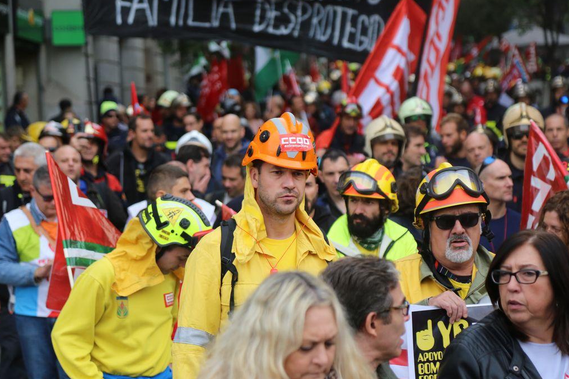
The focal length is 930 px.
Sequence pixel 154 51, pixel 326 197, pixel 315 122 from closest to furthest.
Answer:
1. pixel 326 197
2. pixel 315 122
3. pixel 154 51

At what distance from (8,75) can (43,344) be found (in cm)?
1378

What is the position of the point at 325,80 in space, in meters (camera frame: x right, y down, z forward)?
(1.52, -4.09, 34.90)

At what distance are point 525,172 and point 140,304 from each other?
280 centimetres

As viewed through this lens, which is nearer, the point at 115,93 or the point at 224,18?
the point at 224,18

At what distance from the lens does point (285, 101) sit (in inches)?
760

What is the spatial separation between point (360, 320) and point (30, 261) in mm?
3894

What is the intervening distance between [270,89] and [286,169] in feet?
51.5

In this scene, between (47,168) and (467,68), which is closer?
(47,168)

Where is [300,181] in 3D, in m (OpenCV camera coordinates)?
(0.07, -0.03, 3.93)

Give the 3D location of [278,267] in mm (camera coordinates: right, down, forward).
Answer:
(-27, 329, 3914)

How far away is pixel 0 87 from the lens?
18.9 m

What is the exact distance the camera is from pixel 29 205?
6.65 metres

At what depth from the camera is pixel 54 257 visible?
20.7ft

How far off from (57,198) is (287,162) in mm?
2246

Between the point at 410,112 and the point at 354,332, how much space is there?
6.94m

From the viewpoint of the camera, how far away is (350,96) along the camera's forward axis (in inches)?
426

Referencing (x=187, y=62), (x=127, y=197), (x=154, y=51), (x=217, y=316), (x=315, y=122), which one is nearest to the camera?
(x=217, y=316)

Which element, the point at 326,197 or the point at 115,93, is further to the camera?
the point at 115,93

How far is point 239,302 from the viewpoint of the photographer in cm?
374

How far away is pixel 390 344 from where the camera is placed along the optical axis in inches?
125

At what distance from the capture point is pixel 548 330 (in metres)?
3.44

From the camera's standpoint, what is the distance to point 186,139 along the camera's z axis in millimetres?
9283
